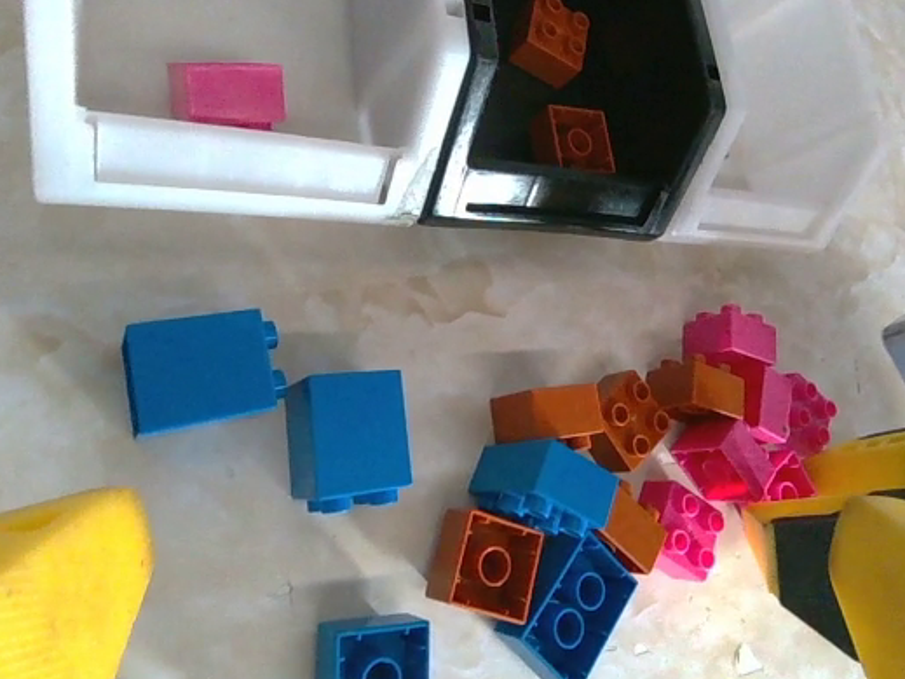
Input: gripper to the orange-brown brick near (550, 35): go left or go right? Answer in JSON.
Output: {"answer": "right"}
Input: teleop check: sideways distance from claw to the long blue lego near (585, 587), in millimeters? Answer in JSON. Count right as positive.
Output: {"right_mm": 36}
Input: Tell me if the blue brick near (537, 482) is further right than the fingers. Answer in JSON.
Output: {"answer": true}
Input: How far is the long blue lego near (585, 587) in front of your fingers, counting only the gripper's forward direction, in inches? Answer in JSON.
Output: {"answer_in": 4.5}
